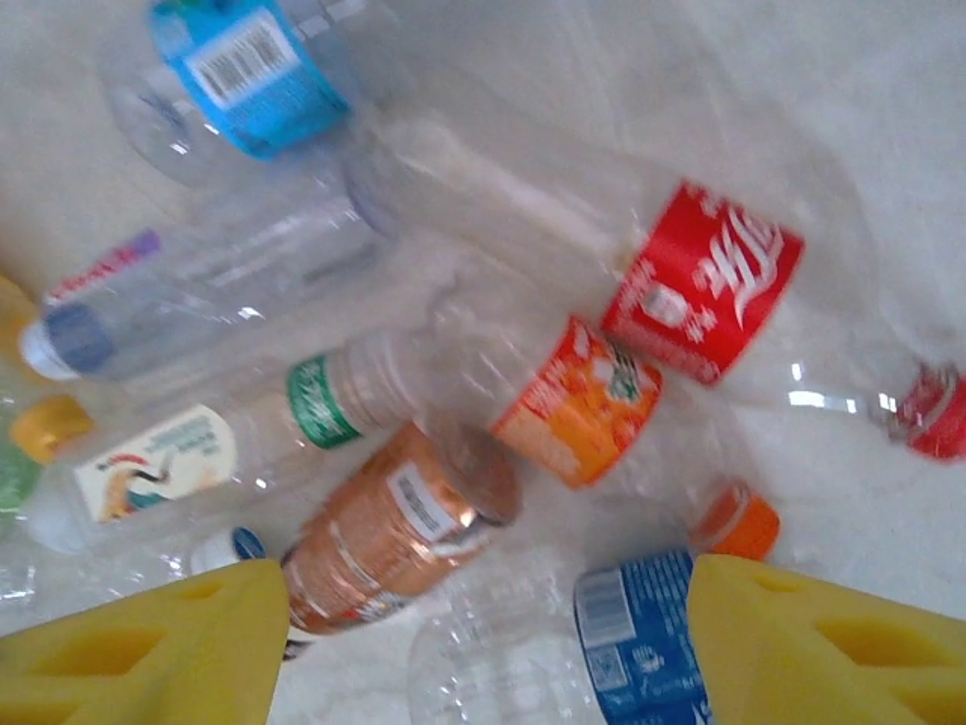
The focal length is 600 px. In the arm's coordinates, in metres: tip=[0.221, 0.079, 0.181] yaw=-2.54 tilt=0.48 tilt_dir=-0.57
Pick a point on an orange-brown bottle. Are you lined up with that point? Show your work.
Orange-brown bottle: at (396, 530)
Going straight down, the gripper lands at: (553, 457)
Offset right in the image ≈ -0.056 m
Offset up in the image ≈ -0.026 m
Image right, in the arm's axes = (cos(yaw), sin(yaw)) = (cos(-2.54), sin(-2.54)) = (-0.824, -0.566)
Image up, in the arm's axes = (-sin(yaw), cos(yaw)) = (0.566, -0.824)
Move = offset right × image right + offset up × image up = -0.056 × (-0.824, -0.566) + (-0.026) × (0.566, -0.824) = (0.031, 0.053) m
Goal = tip + move = (0.221, 0.079) + (0.031, 0.053) = (0.252, 0.132) m
Length of the move = √(0.031² + 0.053²) = 0.061 m
Lined up (within 0.02 m)? 0.061 ≥ 0.02, so no
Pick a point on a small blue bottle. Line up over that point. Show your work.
Small blue bottle: at (636, 627)
Going straight down, the gripper lands at: (553, 457)
Offset right in the image ≈ 0.028 m
Offset up in the image ≈ -0.058 m
Image right, in the arm's axes = (cos(yaw), sin(yaw)) = (cos(-2.54), sin(-2.54)) = (-0.824, -0.566)
Image up, in the arm's axes = (-sin(yaw), cos(yaw)) = (0.566, -0.824)
Move = offset right × image right + offset up × image up = 0.028 × (-0.824, -0.566) + (-0.058) × (0.566, -0.824) = (-0.056, 0.032) m
Goal = tip + move = (0.221, 0.079) + (-0.056, 0.032) = (0.165, 0.111) m
Length of the move = √((-0.056)² + 0.032²) = 0.064 m
Lined up before moving (within 0.02 m)? 0.064 ≥ 0.02, so no
